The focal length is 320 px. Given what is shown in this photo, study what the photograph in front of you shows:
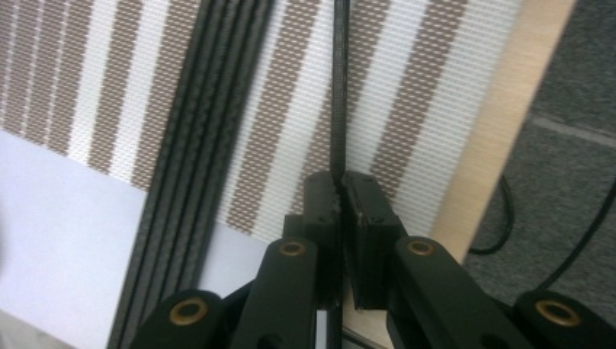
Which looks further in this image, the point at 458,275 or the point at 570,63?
the point at 570,63

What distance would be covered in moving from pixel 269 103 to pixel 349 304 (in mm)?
80

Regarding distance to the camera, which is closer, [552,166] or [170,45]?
[170,45]

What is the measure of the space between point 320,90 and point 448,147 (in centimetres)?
4.7

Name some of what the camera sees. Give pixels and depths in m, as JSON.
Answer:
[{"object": "stacked black chopsticks", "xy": [199, 146], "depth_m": 0.119}, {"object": "striped mat", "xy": [436, 109], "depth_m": 0.104}]

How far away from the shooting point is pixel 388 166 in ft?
0.359

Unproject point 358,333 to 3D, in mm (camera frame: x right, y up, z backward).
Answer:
(20, -63, -124)

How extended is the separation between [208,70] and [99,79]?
5.2 centimetres

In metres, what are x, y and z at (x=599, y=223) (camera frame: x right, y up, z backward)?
(0.604, -0.101, -0.650)

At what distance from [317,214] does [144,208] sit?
8.4 centimetres

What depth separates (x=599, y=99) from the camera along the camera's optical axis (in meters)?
0.628

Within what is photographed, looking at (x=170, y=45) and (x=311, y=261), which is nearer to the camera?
(x=311, y=261)

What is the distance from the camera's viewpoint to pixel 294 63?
112mm

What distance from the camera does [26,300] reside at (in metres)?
0.153

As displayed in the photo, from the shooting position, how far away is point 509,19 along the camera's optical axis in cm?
9.7

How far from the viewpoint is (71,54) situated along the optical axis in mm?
131

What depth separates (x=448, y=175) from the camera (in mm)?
106

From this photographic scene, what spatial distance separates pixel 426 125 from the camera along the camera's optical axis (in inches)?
4.15
